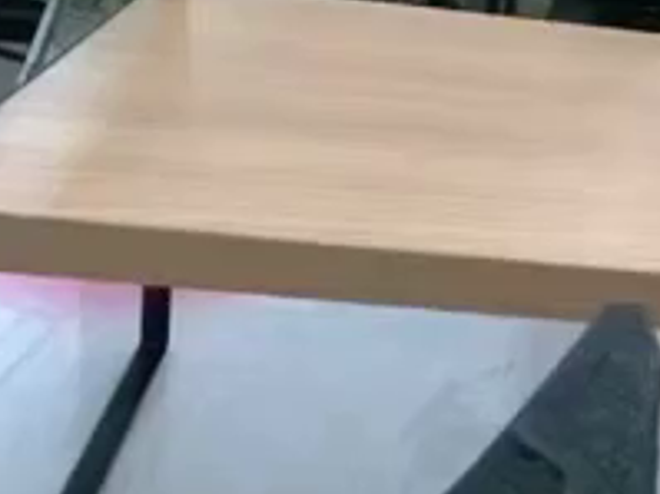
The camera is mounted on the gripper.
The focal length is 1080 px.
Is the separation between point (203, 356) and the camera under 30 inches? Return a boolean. true
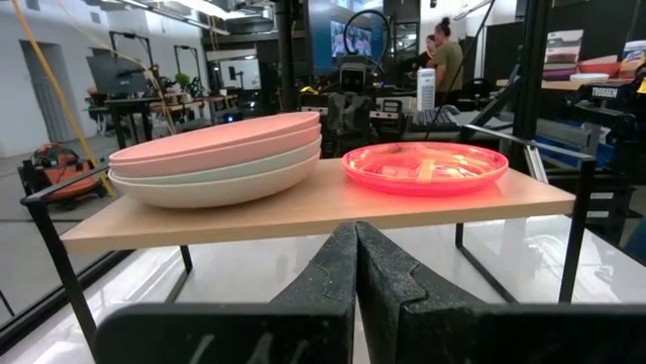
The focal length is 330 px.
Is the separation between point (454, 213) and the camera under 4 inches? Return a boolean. false
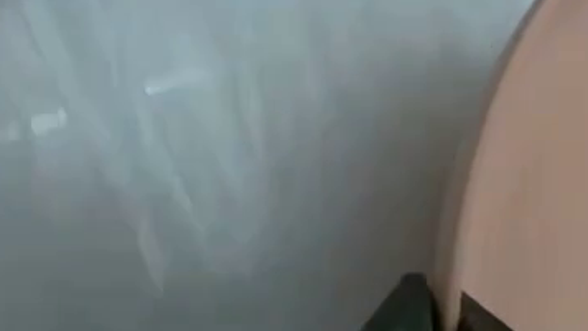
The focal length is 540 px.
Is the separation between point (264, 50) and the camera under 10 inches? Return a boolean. true
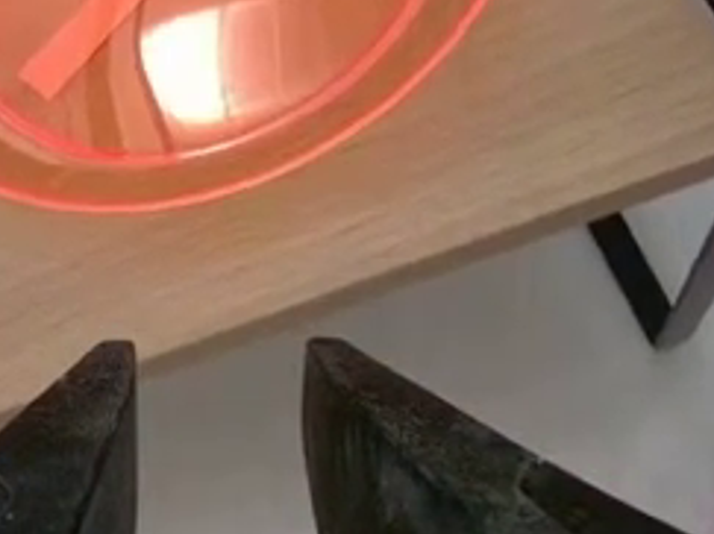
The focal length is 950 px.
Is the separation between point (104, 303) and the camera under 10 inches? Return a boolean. true
